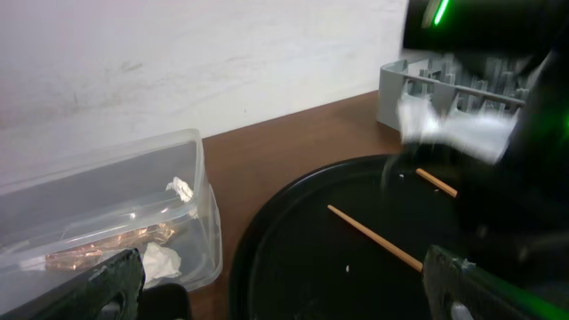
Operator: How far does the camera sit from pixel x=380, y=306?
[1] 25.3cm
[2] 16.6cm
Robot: [1] 25.3cm
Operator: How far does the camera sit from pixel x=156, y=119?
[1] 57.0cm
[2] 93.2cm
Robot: [1] 57.0cm
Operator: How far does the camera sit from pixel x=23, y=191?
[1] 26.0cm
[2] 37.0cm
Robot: [2] 37.0cm
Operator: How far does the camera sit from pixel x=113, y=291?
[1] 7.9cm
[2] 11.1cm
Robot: [1] 7.9cm
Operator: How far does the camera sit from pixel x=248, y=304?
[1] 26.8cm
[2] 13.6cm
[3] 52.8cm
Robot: [1] 26.8cm
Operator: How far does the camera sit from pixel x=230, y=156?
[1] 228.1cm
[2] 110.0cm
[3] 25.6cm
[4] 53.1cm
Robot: [4] 53.1cm
